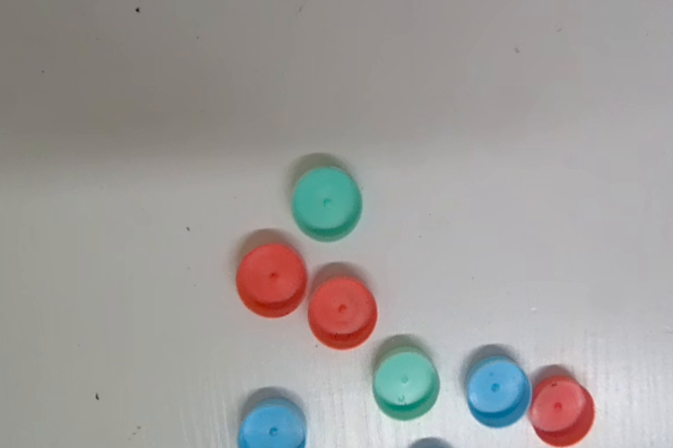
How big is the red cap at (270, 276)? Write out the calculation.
Actual span: about 2.6 cm
Opposite edges: (260, 246), (283, 315)
Span in the image = sqrt((283 - 260)^2 + (315 - 246)^2) = 73 px
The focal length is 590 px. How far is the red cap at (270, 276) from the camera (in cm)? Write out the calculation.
Distance = focal length * actual span / span in the image = 590 * 2.6 / 73 = 21.0 cm
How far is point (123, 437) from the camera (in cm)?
22.8
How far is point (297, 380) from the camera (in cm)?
23.2
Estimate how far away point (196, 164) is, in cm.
21.7
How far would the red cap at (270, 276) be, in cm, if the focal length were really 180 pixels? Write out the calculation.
Distance = focal length * actual span / span in the image = 180 * 2.6 / 73 = 6.4 cm
